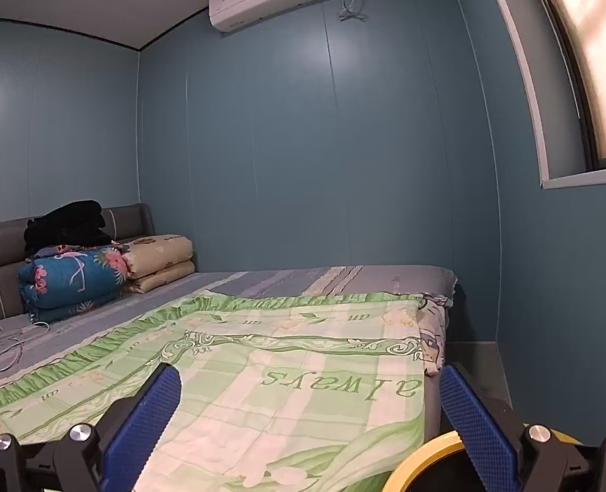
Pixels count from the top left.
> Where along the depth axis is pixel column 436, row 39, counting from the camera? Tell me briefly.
About 1.48 m from the camera.
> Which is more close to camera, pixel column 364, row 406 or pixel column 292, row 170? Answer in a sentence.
Pretty sure it's pixel column 364, row 406.
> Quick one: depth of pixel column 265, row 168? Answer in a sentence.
The camera is 2.06 m from pixel column 265, row 168.
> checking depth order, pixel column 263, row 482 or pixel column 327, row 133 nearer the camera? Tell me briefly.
Closer: pixel column 263, row 482
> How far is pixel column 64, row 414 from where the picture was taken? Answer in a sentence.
Pixel column 64, row 414 sits about 0.51 m away.
